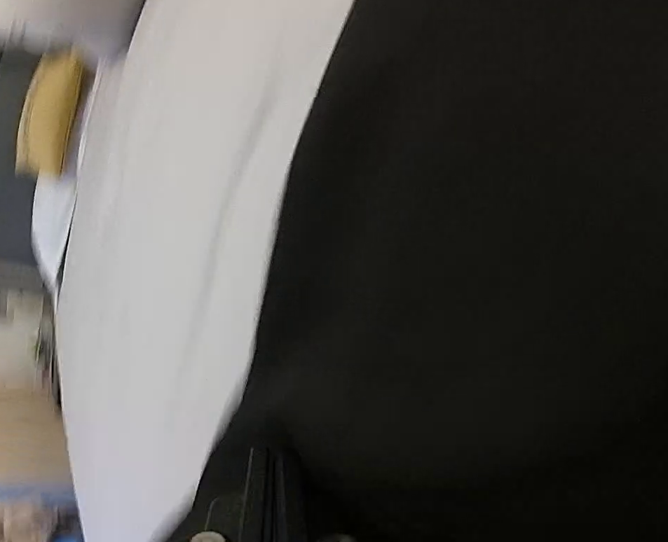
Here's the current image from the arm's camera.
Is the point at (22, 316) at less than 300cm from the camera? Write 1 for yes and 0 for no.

1

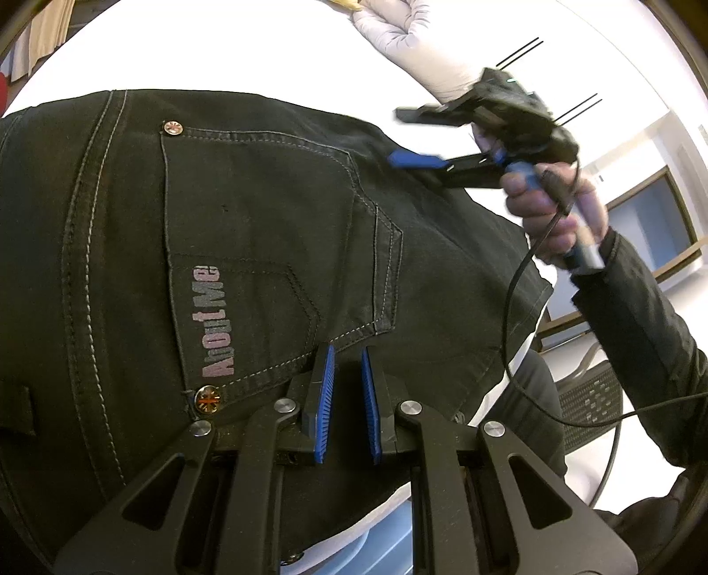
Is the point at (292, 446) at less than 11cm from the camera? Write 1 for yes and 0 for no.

1

